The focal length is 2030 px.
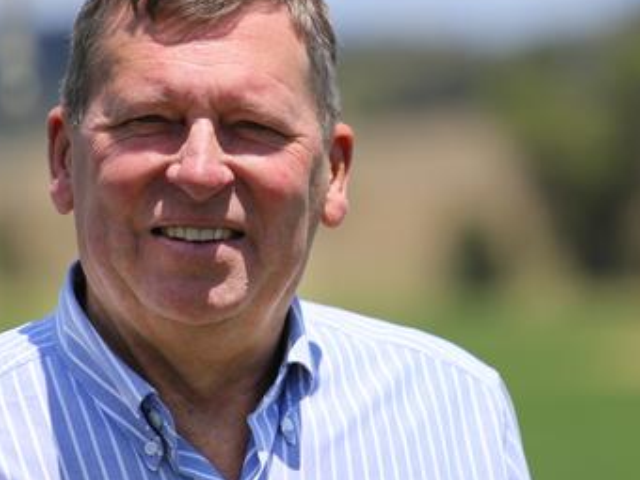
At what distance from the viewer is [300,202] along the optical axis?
2.48 meters

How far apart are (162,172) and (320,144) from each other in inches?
9.2

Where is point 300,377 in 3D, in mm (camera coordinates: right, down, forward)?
(-26, 179, 2648)

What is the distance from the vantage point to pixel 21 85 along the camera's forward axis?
39.6 meters

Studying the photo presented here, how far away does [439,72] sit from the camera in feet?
239

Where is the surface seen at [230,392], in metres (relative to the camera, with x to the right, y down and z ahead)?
(-0.11, 0.19, 2.59)

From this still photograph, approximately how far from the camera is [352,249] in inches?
2115

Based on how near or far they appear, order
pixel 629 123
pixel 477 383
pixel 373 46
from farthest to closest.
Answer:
pixel 373 46
pixel 629 123
pixel 477 383

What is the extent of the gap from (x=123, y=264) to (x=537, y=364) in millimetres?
32222

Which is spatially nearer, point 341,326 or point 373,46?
point 341,326

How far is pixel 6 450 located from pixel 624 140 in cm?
5937

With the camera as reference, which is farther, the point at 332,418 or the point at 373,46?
the point at 373,46

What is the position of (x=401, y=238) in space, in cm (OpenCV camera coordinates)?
(229, -5, 5678)

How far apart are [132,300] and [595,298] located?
51.0m

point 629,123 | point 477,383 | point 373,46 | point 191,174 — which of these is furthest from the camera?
point 373,46

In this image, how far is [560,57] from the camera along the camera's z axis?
230 feet

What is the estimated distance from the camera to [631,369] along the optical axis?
3443 centimetres

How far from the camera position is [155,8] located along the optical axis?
2.46 meters

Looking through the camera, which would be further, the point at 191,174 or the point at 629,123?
the point at 629,123

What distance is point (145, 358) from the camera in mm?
2528

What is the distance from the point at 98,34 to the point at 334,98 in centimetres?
32

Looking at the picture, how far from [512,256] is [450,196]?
4.19 m

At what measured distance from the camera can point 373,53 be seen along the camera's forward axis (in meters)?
74.9
